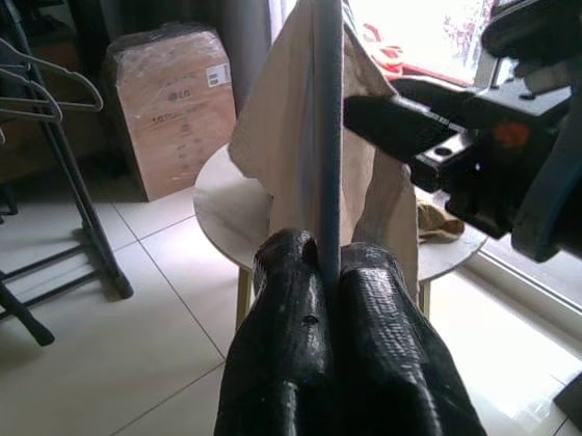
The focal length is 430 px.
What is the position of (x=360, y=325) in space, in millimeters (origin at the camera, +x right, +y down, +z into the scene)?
(11, 16, 64)

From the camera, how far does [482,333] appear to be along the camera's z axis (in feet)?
3.410

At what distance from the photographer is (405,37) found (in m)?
1.186

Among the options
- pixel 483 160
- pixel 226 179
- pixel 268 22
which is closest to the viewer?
pixel 483 160

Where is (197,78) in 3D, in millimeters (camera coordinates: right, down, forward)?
(-287, -432, 1281)

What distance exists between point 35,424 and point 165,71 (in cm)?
94.0

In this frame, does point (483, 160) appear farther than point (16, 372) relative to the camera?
No

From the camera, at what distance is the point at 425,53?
1.163m

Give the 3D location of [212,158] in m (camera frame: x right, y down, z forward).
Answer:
(-0.164, -0.125, 0.875)

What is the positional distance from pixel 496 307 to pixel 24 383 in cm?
114.4

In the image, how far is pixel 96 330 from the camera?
1013 mm

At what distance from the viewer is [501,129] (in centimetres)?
14.7

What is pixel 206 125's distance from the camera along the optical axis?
4.458 ft

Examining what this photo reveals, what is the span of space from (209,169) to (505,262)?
0.825 meters

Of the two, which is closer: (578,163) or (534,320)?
(578,163)

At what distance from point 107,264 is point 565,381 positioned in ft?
3.683

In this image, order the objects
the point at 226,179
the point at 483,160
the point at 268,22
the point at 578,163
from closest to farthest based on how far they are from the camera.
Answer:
the point at 578,163, the point at 483,160, the point at 226,179, the point at 268,22

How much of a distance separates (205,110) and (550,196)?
1.304 m

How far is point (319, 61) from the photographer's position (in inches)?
3.03

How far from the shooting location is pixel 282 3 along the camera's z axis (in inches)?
49.89

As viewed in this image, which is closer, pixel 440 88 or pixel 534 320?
pixel 440 88

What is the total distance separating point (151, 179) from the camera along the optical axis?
132.5 centimetres

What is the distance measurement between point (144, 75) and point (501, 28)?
1.211 metres
